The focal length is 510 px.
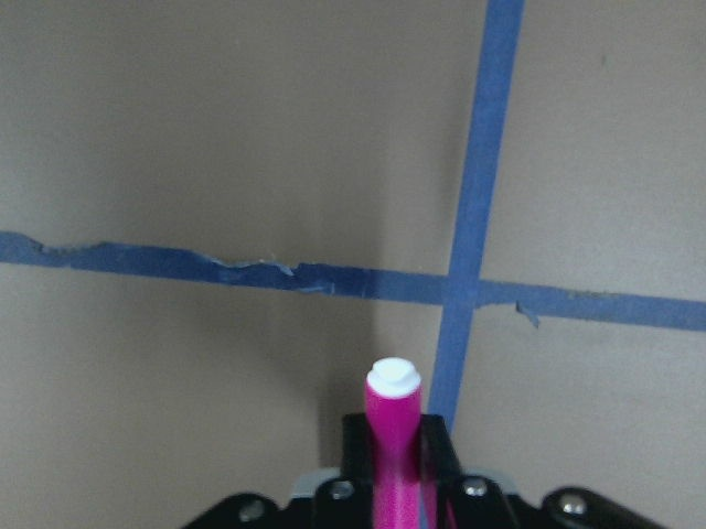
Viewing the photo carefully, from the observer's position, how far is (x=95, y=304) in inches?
6.30

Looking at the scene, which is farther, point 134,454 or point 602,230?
point 134,454

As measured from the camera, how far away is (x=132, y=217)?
0.152 meters

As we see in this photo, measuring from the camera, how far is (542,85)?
0.462 ft

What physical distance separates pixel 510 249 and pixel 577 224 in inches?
0.83

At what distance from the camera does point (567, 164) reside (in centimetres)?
14.7

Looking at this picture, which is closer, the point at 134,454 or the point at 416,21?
the point at 416,21

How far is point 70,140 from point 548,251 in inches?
5.67

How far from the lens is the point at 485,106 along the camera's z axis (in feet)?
0.467

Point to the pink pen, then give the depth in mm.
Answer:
[393,408], 140 mm

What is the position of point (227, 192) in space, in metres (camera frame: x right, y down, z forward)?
(-0.039, -0.020, 0.150)

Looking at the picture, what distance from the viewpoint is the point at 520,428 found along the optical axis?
0.566 ft

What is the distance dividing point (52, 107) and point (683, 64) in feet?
0.576

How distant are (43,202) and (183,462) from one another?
9.7 cm

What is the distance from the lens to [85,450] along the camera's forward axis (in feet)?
0.576

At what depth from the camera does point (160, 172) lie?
0.148 metres

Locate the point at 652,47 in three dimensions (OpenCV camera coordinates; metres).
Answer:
(0.080, -0.058, 0.138)
